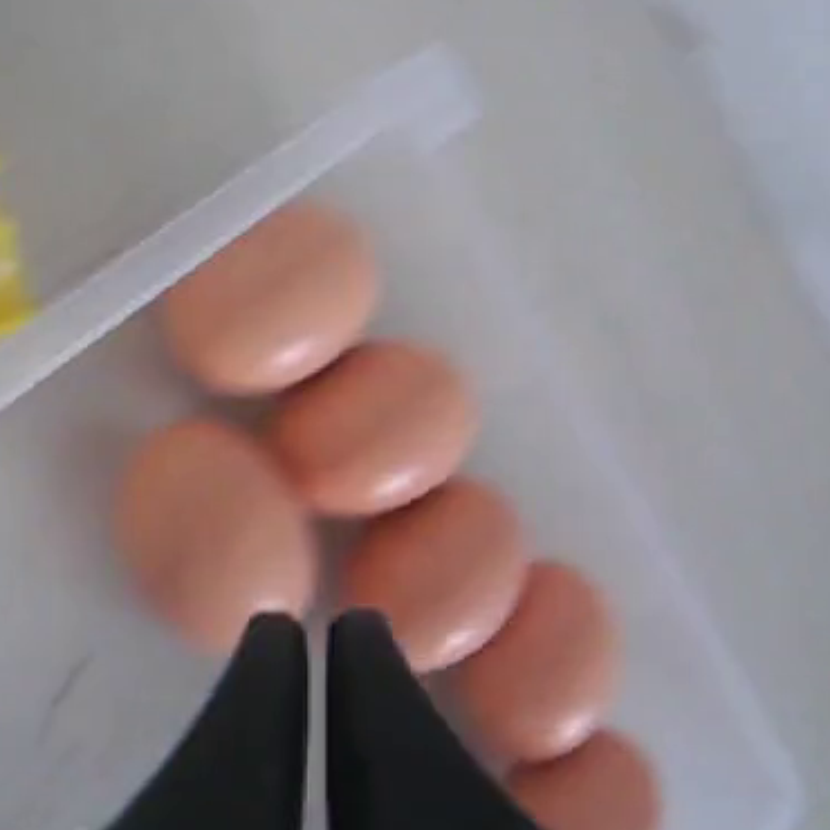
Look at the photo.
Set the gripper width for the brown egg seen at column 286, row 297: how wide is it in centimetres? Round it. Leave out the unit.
3
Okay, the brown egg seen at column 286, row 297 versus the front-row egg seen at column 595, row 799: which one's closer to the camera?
brown egg
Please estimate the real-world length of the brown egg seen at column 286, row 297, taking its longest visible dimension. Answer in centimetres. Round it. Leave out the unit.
5
